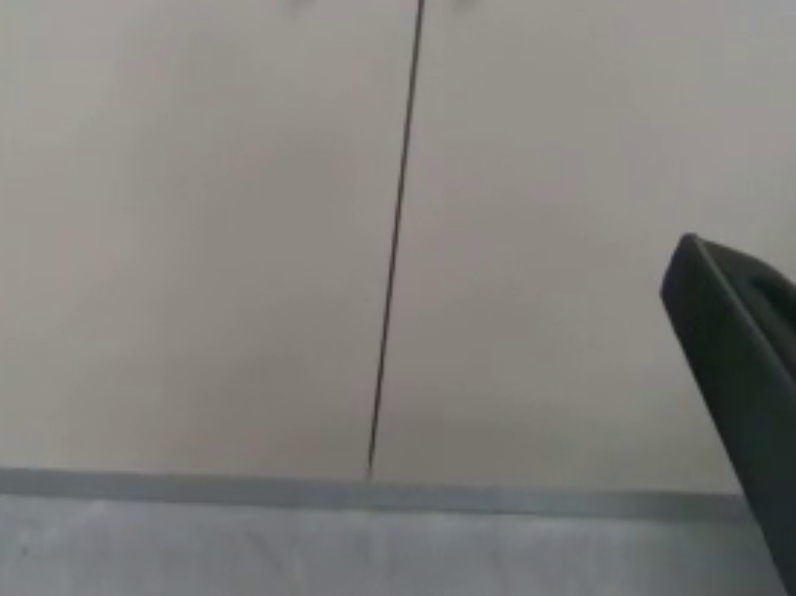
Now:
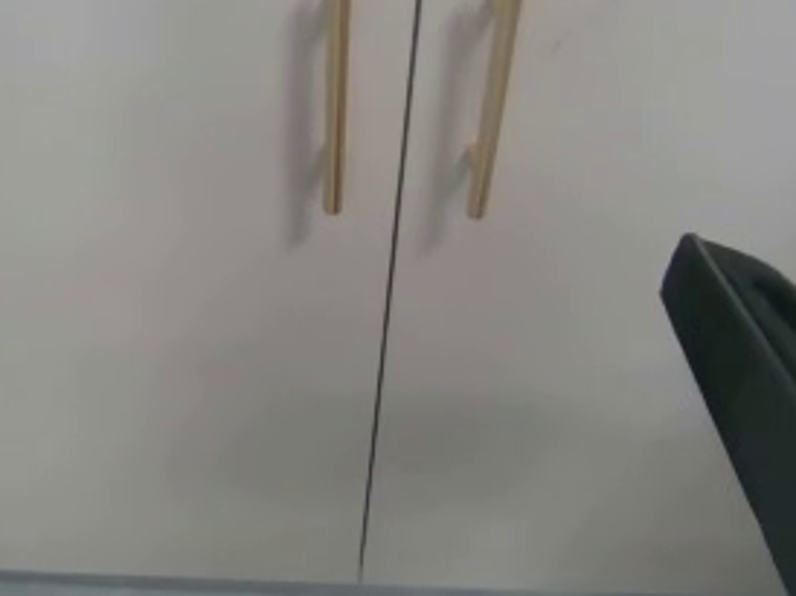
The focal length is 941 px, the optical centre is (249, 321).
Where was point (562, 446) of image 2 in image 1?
[612, 294]
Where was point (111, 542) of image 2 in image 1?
[85, 427]
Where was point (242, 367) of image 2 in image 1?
[236, 183]
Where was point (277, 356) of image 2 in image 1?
[277, 167]
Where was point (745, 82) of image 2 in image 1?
out of view
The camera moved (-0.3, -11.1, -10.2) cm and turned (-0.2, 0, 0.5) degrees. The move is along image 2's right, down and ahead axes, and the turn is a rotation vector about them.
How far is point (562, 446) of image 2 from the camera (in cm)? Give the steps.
In image 1: (612, 294)
Lens distortion: small
Without the rotation = (612, 294) rotated by (0.2, 0, -0.5) degrees = (612, 288)
Parallax in y = 288 − 446 = -158 px
Pixels from centre = 288 − 321 = -33 px
Depth = (focal length × move down − pixels from centre × move ahead) ÷ parallax = (941 × (-11.1) − (-33) × (-10.2)) ÷ (-158) = (-10445.1 − 336.6) ÷ (-158) = -10781.7 ÷ (-158) = 68.2 cm
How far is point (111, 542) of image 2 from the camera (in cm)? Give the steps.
In image 1: (85, 427)
Lens distortion: small
Without the rotation = (85, 427) rotated by (0.2, 0, -0.5) degrees = (86, 425)
Parallax in y = 425 − 542 = -117 px
Pixels from centre = 425 − 321 = 104 px
Depth = (focal length × move down − pixels from centre × move ahead) ÷ parallax = (941 × (-11.1) − 104 × (-10.2)) ÷ (-117) = (-10445.1 − (-1060.8)) ÷ (-117) = -9384.3 ÷ (-117) = 80.2 cm
